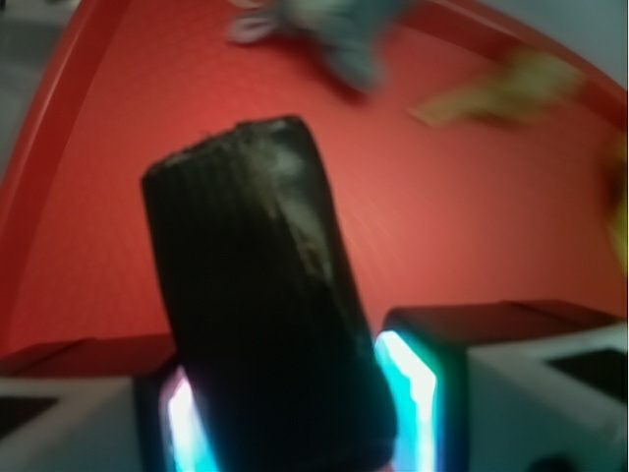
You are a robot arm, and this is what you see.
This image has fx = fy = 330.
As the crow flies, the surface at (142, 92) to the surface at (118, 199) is 5 centimetres.
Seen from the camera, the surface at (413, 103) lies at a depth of 16 centimetres.
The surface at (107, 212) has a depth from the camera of 15 centimetres.
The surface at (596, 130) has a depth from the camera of 17 centimetres.
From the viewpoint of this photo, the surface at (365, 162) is 16 centimetres away.
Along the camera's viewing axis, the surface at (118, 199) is 15 centimetres out.
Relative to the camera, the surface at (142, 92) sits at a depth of 15 centimetres.
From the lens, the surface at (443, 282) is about 16 centimetres away.
